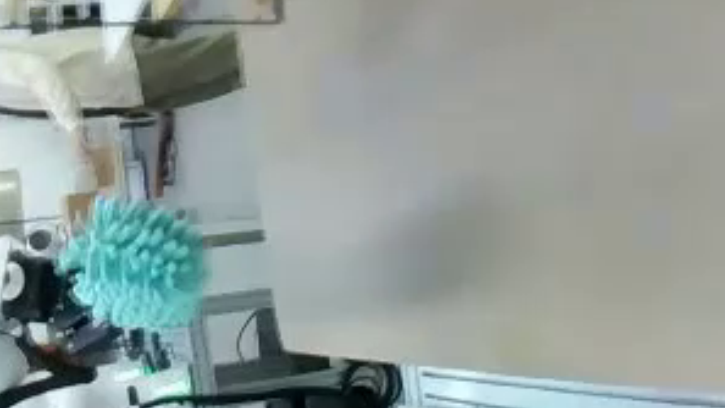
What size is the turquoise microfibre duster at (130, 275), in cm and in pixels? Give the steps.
Actual size ≈ 10.6 cm
Edge pixels: (114, 324), (153, 206)
Apparent size = sqrt((153 - 114)^2 + (324 - 206)^2) = 124 px
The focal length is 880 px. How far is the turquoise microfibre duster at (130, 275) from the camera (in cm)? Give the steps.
Distance = focal length * actual size / apparent size = 880 * 10.6 / 124 = 75.2 cm
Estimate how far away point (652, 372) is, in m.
0.557
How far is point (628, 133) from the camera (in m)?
0.557
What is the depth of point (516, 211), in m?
0.680
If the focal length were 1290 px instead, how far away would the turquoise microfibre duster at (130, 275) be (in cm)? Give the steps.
Distance = focal length * actual size / apparent size = 1290 * 10.6 / 124 = 110.3 cm
